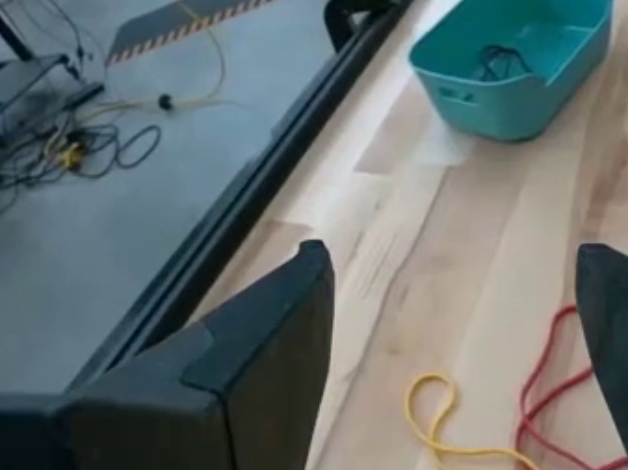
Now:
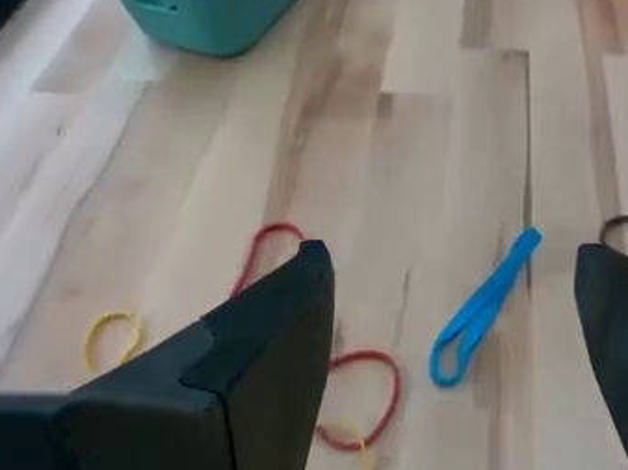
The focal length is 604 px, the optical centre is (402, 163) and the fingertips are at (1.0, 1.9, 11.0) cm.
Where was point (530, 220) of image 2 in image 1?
out of view
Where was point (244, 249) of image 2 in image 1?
[546, 328]
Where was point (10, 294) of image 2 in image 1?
[343, 349]
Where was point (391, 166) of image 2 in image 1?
out of view
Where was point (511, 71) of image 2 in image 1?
out of view
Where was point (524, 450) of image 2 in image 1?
out of view
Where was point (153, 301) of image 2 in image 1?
[463, 368]
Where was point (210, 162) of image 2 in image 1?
[508, 241]
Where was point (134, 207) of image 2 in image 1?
[443, 279]
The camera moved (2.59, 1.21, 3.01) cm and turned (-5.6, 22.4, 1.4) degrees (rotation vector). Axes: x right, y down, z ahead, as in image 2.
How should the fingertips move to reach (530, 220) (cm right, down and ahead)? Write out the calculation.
Match in image 1: out of view, so can't triangulate
Depth by eye: about 29.3 cm
Right of the camera = (x - centre x) * depth / focal length = (530 - 402) * 29.3 / 604 = 6.2 cm
Down from the camera = (y - centre y) * depth / focal length = (220 - 163) * 29.3 / 604 = 2.8 cm
From the fingertips = (right, down, depth) - fingertips = (6.2, 2.8, 29.3) - (1.0, 1.9, 11.0) = (5.2, 0.9, 18.3) cm
Between the fingers? no
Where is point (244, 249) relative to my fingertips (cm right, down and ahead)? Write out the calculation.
Match in image 1: (546, 328)
Lens distortion: small
Corrected for the turn = (546, 328) rotated by (5.6, -22.4, -1.4) degrees = (309, 263)
Disparity in x = 309 - 244 = 65 px
Pixels from centre = 309 - 402 = -93 px
Depth = (focal length * move right - pixels from centre * move ahead) / disparity = (604 * 2.59 - (-93) * 3.01) / 65 = (1564.36 - (-279.93)) / 65 = 1844.29 / 65 = 28.4 cm
Right of the camera = (x - centre x) * depth / focal length = (244 - 402) * 28.4 / 604 = -7.4 cm
Down from the camera = (y - centre y) * depth / focal length = (249 - 163) * 28.4 / 604 = 4.0 cm
From the fingertips = (right, down, depth) - fingertips = (-7.4, 4.0, 28.4) - (1.0, 1.9, 11.0) = (-8.4, 2.1, 17.4) cm
Between the fingers? no
